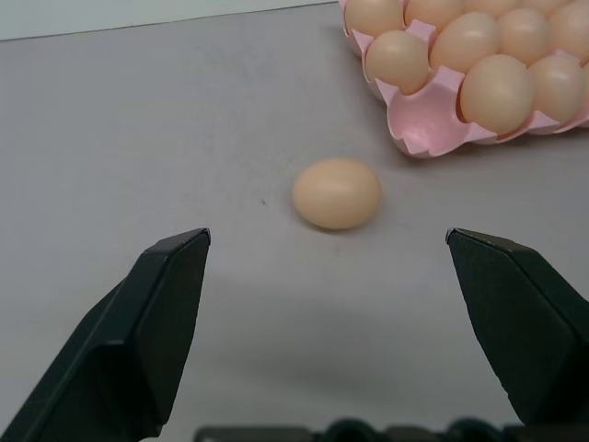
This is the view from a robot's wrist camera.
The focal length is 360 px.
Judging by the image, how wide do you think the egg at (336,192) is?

4.7 cm

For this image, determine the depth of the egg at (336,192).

18.1 cm

